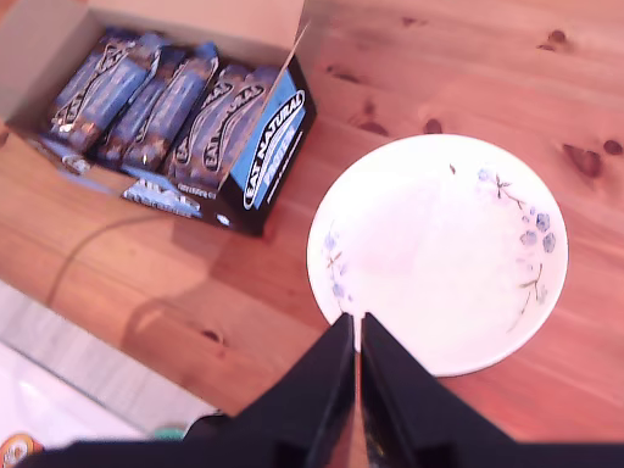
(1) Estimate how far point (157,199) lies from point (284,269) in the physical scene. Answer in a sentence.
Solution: Measured point to point, point (284,269) and point (157,199) are 13.2cm apart.
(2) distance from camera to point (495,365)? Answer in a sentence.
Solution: The z-distance from the camera to point (495,365) is 40.0cm.
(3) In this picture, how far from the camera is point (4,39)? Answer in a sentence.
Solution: The scene depth at point (4,39) is 51.2cm.
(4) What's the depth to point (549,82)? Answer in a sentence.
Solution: The distance from the camera to point (549,82) comes out to 48.7cm.
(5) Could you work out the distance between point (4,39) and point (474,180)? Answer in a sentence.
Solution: distance from point (4,39) to point (474,180) is roughly 43.7cm
